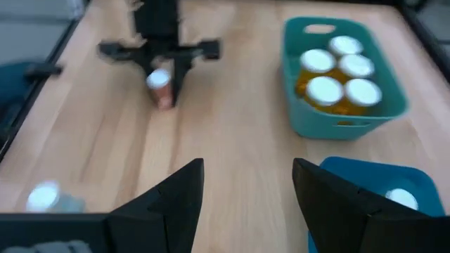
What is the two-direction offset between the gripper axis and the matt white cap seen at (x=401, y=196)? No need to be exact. 17 cm to the right, 10 cm down.
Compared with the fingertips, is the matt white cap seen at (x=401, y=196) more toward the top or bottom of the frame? Bottom.
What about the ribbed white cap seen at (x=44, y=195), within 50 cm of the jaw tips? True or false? True.
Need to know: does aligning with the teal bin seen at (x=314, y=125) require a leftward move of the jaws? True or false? False.
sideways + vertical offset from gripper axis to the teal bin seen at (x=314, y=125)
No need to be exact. 11 cm to the right, 5 cm down.
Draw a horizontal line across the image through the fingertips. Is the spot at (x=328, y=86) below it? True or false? False.
